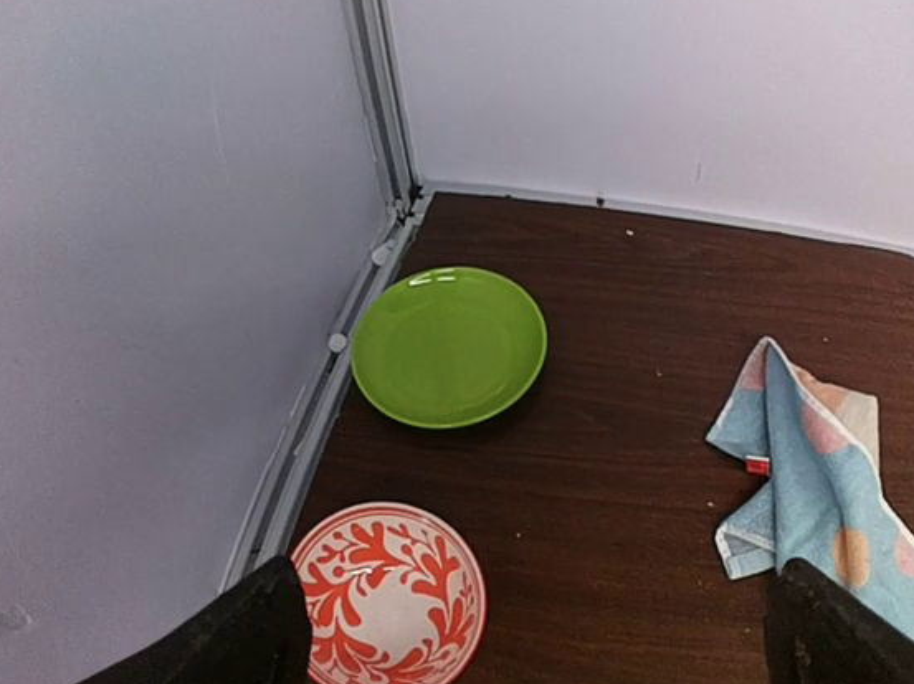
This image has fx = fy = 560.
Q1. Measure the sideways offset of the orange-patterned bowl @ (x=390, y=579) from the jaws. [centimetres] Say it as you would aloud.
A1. nine centimetres to the left

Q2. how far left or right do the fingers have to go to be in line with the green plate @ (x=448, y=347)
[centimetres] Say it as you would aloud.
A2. seven centimetres to the left

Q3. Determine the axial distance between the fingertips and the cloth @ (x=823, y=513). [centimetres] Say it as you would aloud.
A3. sixteen centimetres

